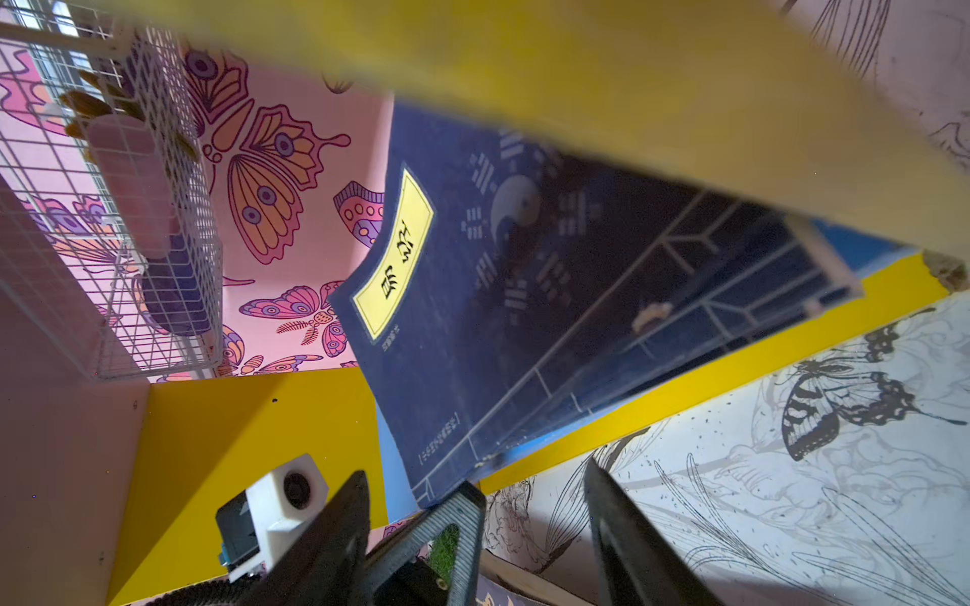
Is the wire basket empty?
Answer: No, it has items in it.
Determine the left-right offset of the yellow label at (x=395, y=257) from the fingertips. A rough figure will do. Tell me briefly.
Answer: Roughly 0.04 m to the left for the yellow label at (x=395, y=257).
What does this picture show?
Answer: A wrist-camera view of dark navy books or booklets with a yellow title label on a yellow-edged shelf, with butterfly-patterned surfaces around them.
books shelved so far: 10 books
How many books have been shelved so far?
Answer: 10 books have been shelved so far.
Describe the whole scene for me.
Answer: Dark navy books or booklets with a yin-yang design sit on a yellow-edged shelf, with dark gripper fingers in front of them at the bottom of the view. A white wire basket holding a few items is at the upper left against a pink butterfly pattern. On the right is a pale surface printed with black-and-white butterflies and plants.
